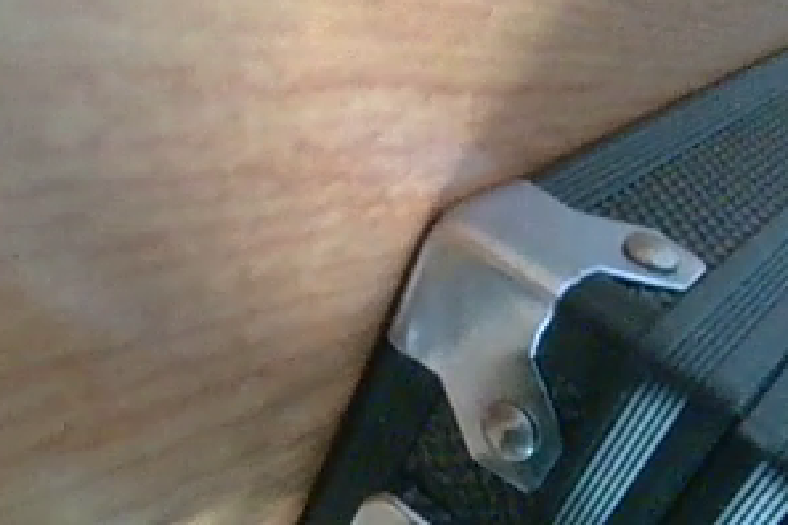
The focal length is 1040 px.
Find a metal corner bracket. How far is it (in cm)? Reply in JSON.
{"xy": [497, 263], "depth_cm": 9.9}
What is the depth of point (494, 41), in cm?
9.0
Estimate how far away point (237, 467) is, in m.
0.098
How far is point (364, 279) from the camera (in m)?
0.098
